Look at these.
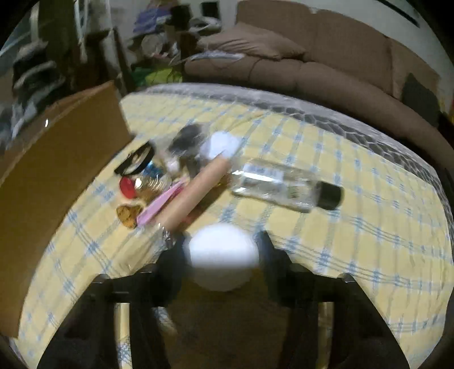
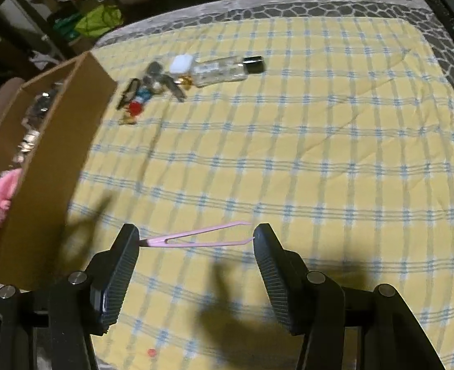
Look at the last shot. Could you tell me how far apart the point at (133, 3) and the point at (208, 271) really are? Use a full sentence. A straight line from the point at (133, 3) to the point at (208, 271) would be 45.4 inches long.
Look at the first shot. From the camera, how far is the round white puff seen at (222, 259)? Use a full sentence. Along the camera's viewing axis, the round white puff seen at (222, 259) is 3.8 inches out.
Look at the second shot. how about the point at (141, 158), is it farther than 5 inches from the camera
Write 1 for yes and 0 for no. 1
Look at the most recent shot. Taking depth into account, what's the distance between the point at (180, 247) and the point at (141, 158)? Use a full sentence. distance from the point at (180, 247) to the point at (141, 158) is roughly 5.0 inches
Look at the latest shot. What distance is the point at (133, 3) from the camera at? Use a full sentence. The z-distance from the camera to the point at (133, 3) is 33.9 inches.
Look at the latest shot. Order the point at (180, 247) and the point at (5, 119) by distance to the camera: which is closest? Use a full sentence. Of the point at (5, 119) and the point at (180, 247), the one nearer the lens is the point at (180, 247).
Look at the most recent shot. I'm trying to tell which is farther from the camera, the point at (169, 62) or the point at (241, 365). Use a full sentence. Of the point at (169, 62) and the point at (241, 365), the one farther from the camera is the point at (169, 62).
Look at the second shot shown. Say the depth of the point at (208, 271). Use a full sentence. Seen from the camera, the point at (208, 271) lies at a depth of 8.9 inches.
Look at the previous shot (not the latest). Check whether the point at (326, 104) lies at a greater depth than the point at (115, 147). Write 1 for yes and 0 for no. 1
